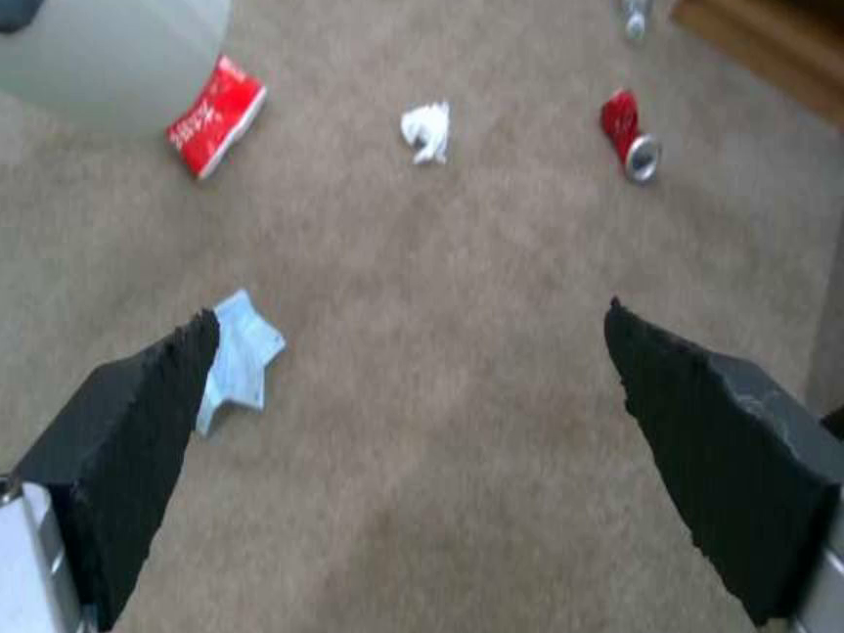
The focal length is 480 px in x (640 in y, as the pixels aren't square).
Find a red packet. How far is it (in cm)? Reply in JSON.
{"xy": [229, 102], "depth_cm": 66.3}
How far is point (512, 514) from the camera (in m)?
0.492
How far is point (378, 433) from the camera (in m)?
0.508
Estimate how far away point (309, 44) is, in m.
0.800
